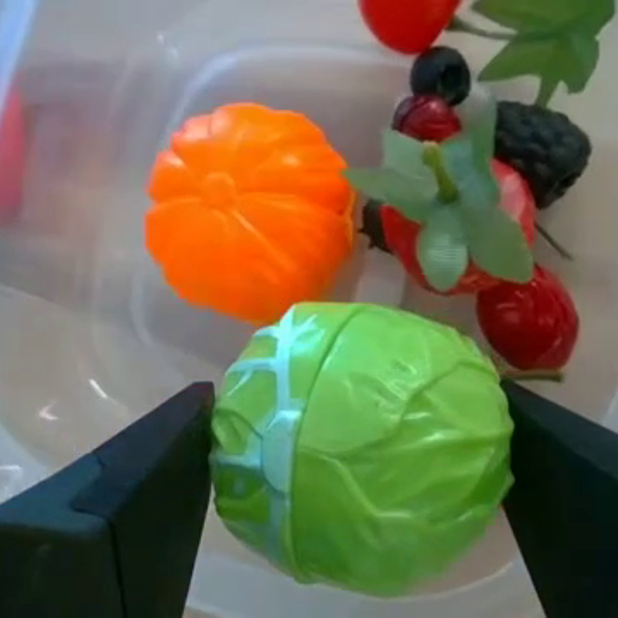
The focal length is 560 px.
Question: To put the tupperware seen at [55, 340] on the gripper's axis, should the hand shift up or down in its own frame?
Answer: Move down.

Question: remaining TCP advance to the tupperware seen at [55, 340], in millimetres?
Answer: 85 millimetres.

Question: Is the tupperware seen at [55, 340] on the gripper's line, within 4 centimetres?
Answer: Nope

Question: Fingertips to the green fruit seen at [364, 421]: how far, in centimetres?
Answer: Close to 3.0 centimetres.

